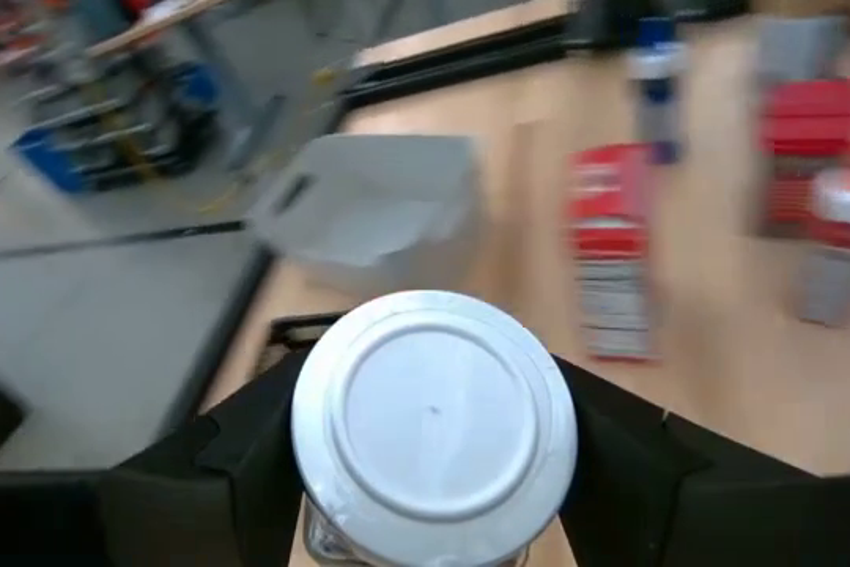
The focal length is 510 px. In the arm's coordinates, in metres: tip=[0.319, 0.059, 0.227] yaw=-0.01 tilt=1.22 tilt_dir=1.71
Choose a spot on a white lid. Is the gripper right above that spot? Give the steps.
White lid: pixel (325, 426)
Going straight down, the gripper lands: below the picture
Error right in the picture: about -0.008 m
Error up in the picture: about -0.026 m, ignoring height (the point only appears above the landing spot because of the viewpoint)
Picture right, in the arm's axes = (cos(yaw), sin(yaw)) = (cos(-0.01), sin(-0.01)) = (1.000, -0.010)
Picture up, in the arm's axes = (-sin(yaw), cos(yaw)) = (0.010, 1.000)
Move = error right * picture right + error up * picture up = -0.008 * (1.000, -0.010) + (-0.026) * (0.010, 1.000) = (-0.008, -0.026) m
Target = tip + move = (0.319, 0.059) + (-0.008, -0.026) = (0.311, 0.033) m
Distance to move = sqrt((-0.008)^2 + (-0.026)^2) = 0.027 m
Lined up (within 0.02 m)? 0.027 >= 0.02, so no
